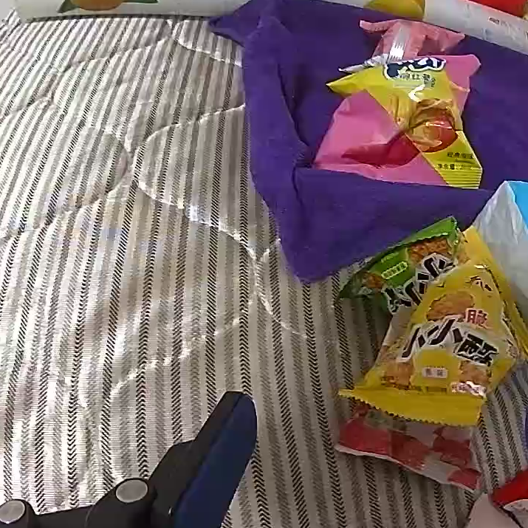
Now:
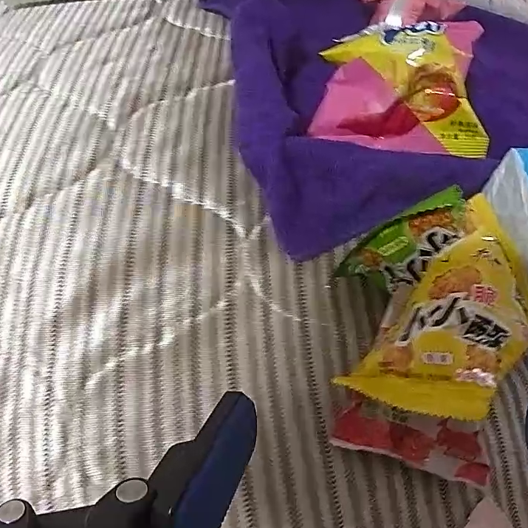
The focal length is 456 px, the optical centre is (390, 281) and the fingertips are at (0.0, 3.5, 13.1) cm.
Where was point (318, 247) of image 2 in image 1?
[325, 269]
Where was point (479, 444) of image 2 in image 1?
[470, 451]
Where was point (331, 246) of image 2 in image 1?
[336, 269]
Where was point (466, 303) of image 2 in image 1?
[460, 324]
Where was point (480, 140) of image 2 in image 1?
[474, 170]
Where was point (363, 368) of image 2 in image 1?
[366, 382]
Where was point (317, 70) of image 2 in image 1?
[323, 99]
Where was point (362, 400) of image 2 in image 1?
[365, 410]
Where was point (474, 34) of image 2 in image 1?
[472, 68]
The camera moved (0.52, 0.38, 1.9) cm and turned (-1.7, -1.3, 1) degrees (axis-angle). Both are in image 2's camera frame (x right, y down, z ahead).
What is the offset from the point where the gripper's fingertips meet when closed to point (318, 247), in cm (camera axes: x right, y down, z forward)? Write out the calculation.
Match in image 1: (325, 269)
Lens distortion: small
With the camera's turn undone = (325, 269) rotated by (1.7, 1.3, -1) degrees = (335, 257)
Parallax in x = 335 - 318 = 17 px
Pixels from centre = 335 - 390 = -55 px
Depth = (focal length * move right - pixels from centre * move ahead) / parallax = (456 * 0.52 - (-55) * 1.9) / 17 = (237.12 - (-104.5)) / 17 = 341.62 / 17 = 20.1 cm
Right of the camera = (x - centre x) * depth / focal length = (318 - 390) * 20.1 / 456 = -3.2 cm
Down from the camera = (y - centre y) * depth / focal length = (247 - 281) * 20.1 / 456 = -1.5 cm
Offset = (right, down, depth) - fingertips = (-3.2, -1.5, 20.1) - (0.0, 3.5, 13.1) = (-3.2, -5.0, 7.0) cm
Between the fingers? no
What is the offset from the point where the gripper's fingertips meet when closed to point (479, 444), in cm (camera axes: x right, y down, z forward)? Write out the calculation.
Match in image 1: (470, 451)
Lens distortion: too large to triangulate
Depth ≈ 17.3 cm
Right of the camera ≈ 3.6 cm
Down from the camera ≈ 6.6 cm
Offset = (right, down, depth) - fingertips = (3.6, 6.6, 17.3) - (0.0, 3.5, 13.1) = (3.6, 3.1, 4.2) cm
Between the fingers? no
